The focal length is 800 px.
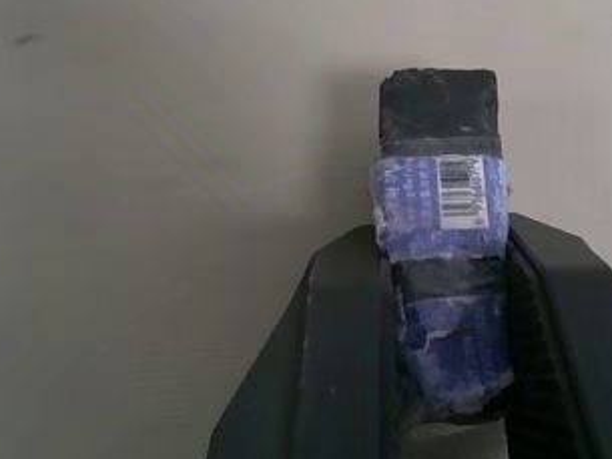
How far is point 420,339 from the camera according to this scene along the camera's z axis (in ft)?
0.272

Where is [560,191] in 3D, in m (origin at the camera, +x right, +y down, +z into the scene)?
(0.033, -0.005, 0.101)

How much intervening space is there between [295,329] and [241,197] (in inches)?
1.45

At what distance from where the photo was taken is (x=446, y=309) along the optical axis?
0.083 m

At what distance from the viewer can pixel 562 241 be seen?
8.3 centimetres

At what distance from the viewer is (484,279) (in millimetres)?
84

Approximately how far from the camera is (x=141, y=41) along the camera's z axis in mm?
117

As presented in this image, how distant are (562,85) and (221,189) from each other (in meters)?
0.049

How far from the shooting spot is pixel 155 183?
10.9cm

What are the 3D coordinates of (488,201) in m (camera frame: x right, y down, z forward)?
(0.020, -0.003, 0.086)

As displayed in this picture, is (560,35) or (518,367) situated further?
(560,35)

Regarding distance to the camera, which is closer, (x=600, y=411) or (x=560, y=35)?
(x=600, y=411)

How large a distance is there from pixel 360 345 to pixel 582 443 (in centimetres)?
2.0

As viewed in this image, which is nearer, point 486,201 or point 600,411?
point 600,411

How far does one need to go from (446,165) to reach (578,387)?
0.033 m

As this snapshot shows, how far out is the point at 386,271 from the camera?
0.083 m

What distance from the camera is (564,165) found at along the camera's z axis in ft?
0.335

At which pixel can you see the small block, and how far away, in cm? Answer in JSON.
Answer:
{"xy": [436, 223], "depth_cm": 8.6}
